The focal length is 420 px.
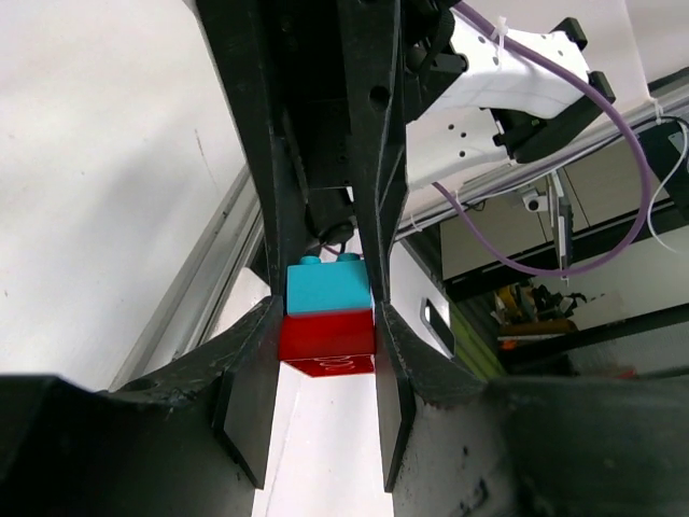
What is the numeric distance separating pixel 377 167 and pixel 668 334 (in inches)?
167.26

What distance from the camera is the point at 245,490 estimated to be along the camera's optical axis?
92 mm

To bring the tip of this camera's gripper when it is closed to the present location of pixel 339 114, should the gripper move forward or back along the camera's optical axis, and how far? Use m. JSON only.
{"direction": "forward", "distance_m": 0.035}

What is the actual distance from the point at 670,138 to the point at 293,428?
78.9cm

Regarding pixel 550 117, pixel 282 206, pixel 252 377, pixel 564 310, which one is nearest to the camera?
pixel 252 377

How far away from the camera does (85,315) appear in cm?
37.6

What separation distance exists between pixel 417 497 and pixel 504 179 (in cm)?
79.2

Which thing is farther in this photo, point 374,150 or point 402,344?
point 374,150

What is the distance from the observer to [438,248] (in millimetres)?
3971

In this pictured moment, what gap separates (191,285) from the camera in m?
0.494

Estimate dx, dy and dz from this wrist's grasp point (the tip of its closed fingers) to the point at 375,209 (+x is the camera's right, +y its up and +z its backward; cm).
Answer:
(1.7, 3.6, -0.7)

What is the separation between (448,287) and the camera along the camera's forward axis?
12.526ft

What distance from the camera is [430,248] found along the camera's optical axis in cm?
376.2

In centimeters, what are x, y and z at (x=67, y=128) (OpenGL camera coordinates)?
(-28.3, 13.6, -42.6)

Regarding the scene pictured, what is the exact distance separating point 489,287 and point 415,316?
3.039 meters

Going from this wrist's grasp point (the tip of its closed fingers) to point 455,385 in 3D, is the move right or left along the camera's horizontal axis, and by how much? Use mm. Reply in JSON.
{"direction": "right", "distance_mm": 26}

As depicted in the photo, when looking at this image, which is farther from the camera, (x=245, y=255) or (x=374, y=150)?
(x=245, y=255)

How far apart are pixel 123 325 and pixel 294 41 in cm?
33.9

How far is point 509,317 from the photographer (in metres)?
4.859

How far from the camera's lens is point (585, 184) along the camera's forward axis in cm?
341.8

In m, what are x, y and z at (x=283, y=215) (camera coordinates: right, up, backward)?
(-0.025, 0.019, -0.172)

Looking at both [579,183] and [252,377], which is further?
[579,183]

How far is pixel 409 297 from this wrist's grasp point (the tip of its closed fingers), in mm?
812

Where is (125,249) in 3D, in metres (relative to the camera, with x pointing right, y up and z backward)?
(-0.225, 0.013, -0.431)

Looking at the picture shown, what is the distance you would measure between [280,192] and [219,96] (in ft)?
1.853

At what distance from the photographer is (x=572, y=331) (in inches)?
161.72

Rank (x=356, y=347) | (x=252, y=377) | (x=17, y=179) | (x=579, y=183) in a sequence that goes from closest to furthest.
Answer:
(x=252, y=377) < (x=356, y=347) < (x=17, y=179) < (x=579, y=183)
